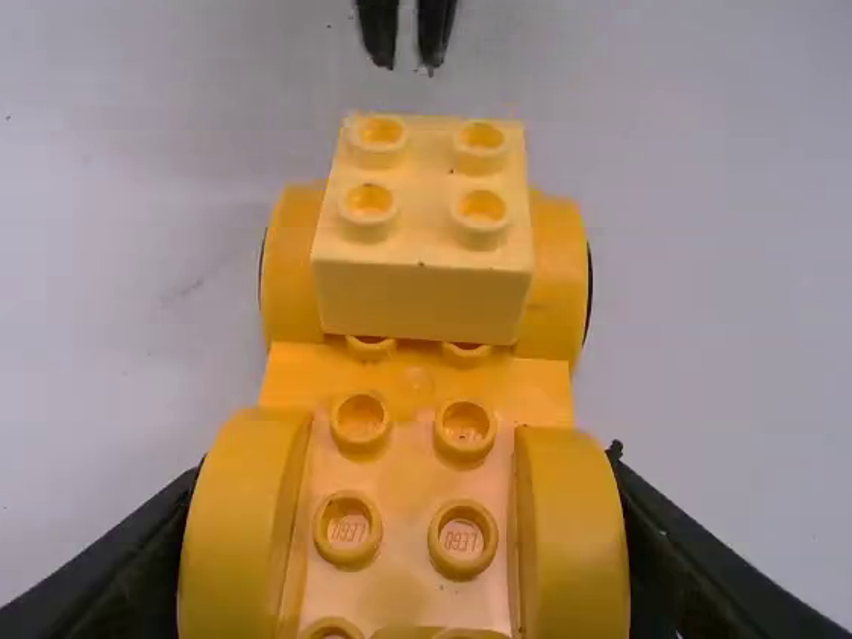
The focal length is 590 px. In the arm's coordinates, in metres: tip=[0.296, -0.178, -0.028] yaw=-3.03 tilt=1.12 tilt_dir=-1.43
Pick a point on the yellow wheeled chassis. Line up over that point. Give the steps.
Yellow wheeled chassis: at (250, 532)
Going straight down, the gripper lands at: (402, 496)
Gap right in the image ≈ -0.017 m
Gap up in the image ≈ -0.011 m
Image right, in the arm's axes = (cos(yaw), sin(yaw)) = (cos(-3.03), sin(-3.03)) = (-0.994, -0.111)
Image up, in the arm's axes = (-sin(yaw), cos(yaw)) = (0.111, -0.994)
Move = gap right × image right + gap up × image up = -0.017 × (-0.994, -0.111) + (-0.011) × (0.111, -0.994) = (0.016, 0.013) m
New position = tip + move = (0.296, -0.178) + (0.016, 0.013) = (0.312, -0.165) m
Length of the move = √(0.016² + 0.013²) = 0.021 m
Lined up before moving (within 0.02 m)? 0.021 ≥ 0.02, so no
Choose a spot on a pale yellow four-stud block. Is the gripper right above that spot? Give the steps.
Pale yellow four-stud block: at (423, 303)
Going straight down, the gripper lands at: (402, 496)
Gap right in the image ≈ 0.004 m
Gap up in the image ≈ 0.022 m
Image right, in the arm's axes = (cos(yaw), sin(yaw)) = (cos(-3.03), sin(-3.03)) = (-0.994, -0.111)
Image up, in the arm's axes = (-sin(yaw), cos(yaw)) = (0.111, -0.994)
Move = gap right × image right + gap up × image up = 0.004 × (-0.994, -0.111) + 0.022 × (0.111, -0.994) = (-0.002, -0.022) m
New position = tip + move = (0.296, -0.178) + (-0.002, -0.022) = (0.294, -0.200) m
Length of the move = √((-0.002)² + (-0.022)²) = 0.022 m
Lined up (within 0.02 m)? 0.022 ≥ 0.02, so no
